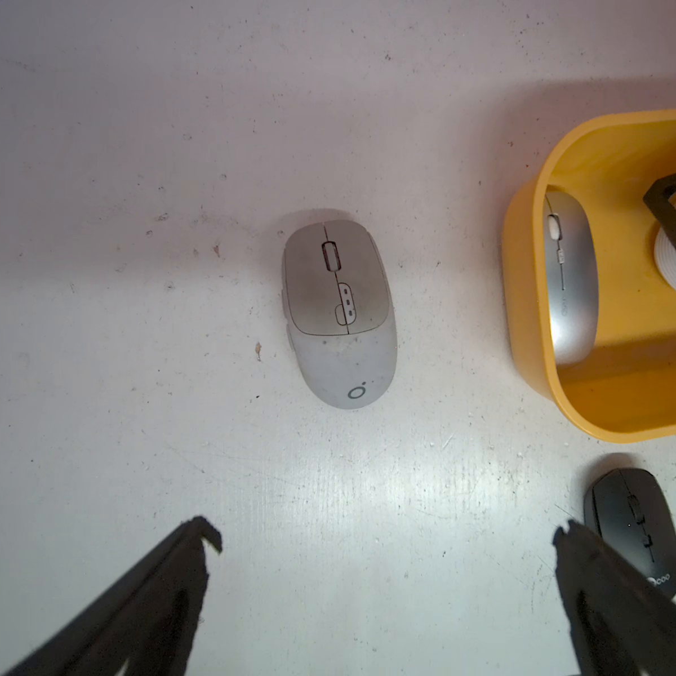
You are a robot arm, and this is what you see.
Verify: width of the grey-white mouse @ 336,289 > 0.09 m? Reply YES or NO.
NO.
